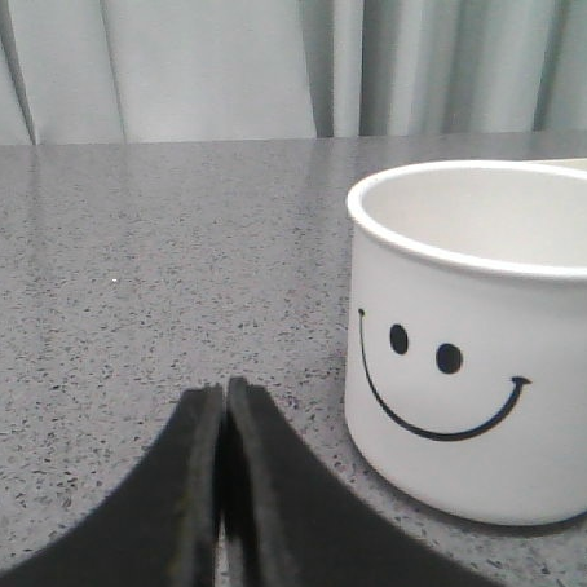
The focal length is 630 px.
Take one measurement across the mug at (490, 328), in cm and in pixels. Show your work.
True size ~ 11.8 cm
Edges: (490, 160), (490, 524)
Size in the image = 524 - 160 = 364 px
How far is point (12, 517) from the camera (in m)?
0.193
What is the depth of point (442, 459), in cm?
17.9
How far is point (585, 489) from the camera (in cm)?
17.8
